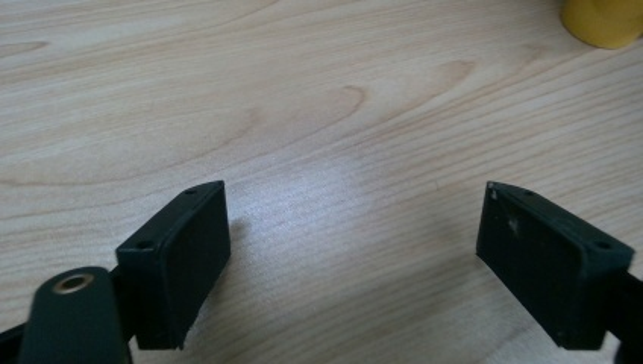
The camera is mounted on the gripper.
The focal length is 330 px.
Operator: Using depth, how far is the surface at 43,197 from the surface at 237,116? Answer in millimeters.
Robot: Roughly 68 mm in a straight line.
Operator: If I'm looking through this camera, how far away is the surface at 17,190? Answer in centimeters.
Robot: Somewhere near 10.7 cm.
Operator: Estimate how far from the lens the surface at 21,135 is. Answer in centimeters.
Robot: That's 11.5 cm.
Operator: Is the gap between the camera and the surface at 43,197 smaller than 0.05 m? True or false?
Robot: false
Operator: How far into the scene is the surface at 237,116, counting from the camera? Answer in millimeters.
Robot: 123 mm from the camera.
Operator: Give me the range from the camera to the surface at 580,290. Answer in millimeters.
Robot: Around 61 mm.
